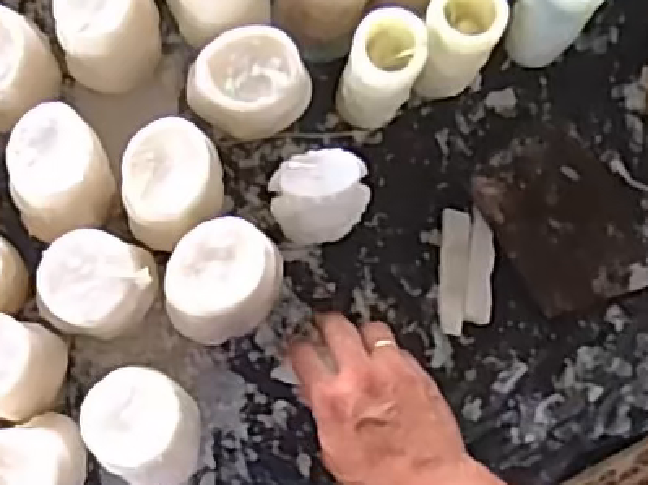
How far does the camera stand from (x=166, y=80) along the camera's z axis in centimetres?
69.8

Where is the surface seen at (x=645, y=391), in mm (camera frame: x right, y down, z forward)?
(219, 105, 689)

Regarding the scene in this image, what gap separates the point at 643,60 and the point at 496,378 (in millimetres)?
265

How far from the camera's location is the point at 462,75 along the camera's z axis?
65.5cm

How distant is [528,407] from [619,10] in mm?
310

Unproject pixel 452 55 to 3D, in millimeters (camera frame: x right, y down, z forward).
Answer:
(82, -126, 636)

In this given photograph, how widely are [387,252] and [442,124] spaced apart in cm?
10.7

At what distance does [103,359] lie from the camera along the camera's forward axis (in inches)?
25.55

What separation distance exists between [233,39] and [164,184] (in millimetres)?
105

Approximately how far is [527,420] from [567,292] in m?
0.10

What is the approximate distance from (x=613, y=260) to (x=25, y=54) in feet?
1.46

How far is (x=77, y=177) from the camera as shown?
577 mm

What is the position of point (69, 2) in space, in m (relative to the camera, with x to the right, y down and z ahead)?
(-0.173, -0.162, 0.593)

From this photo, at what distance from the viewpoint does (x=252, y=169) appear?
27.41 inches

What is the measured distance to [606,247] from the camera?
708mm

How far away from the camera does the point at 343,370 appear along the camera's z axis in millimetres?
588

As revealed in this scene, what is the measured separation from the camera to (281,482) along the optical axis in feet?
2.14

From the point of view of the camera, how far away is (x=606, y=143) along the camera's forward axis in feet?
2.36
